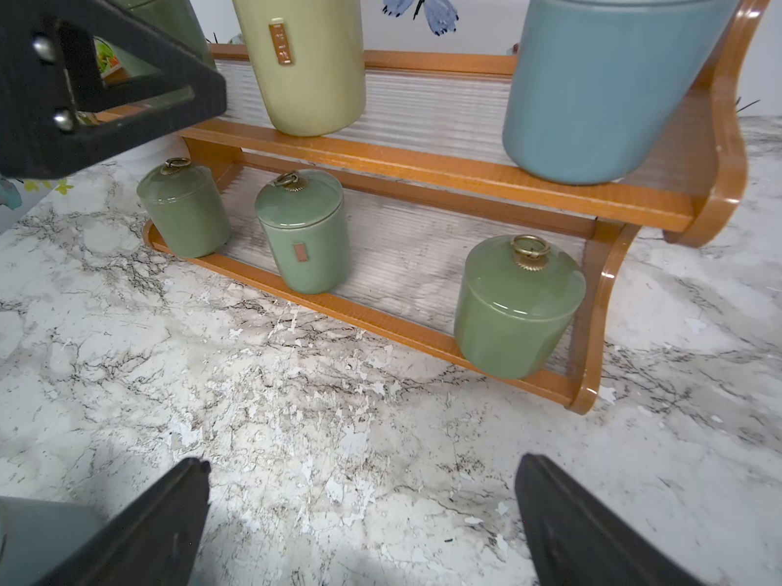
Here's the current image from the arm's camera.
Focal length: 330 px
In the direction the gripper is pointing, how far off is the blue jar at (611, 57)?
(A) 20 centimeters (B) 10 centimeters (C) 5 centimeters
B

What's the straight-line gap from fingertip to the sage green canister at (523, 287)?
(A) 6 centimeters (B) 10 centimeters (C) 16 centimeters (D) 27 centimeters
C

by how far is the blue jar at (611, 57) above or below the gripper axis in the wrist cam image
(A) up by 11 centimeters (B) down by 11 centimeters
A

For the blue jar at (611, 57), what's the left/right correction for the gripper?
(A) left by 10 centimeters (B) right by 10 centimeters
B

